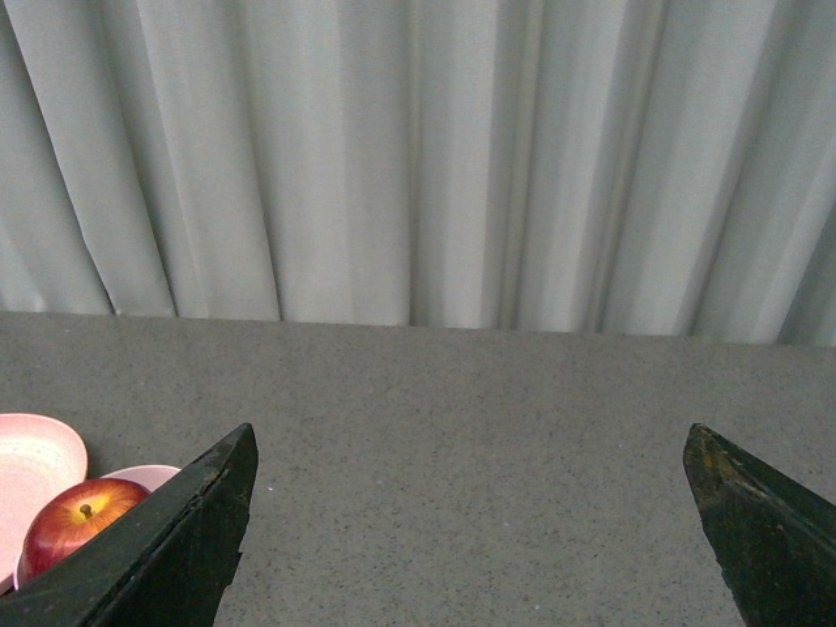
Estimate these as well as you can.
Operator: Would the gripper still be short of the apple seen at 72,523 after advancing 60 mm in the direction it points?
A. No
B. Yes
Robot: B. Yes
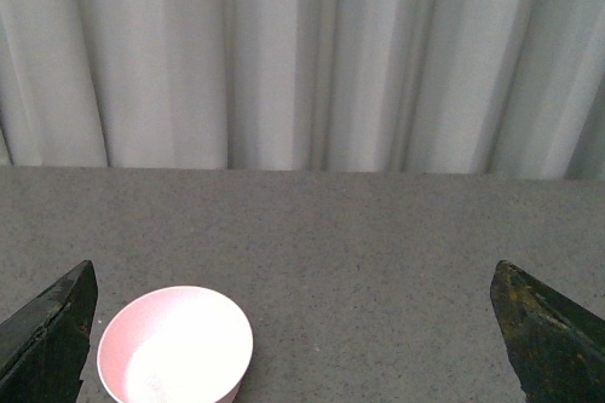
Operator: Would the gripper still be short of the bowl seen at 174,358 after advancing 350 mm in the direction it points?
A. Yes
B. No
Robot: B. No
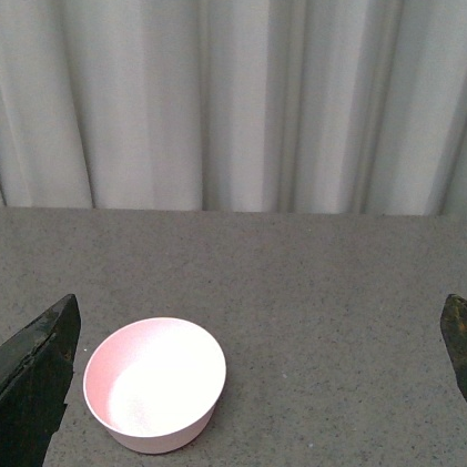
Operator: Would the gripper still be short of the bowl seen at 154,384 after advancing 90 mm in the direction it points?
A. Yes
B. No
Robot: A. Yes
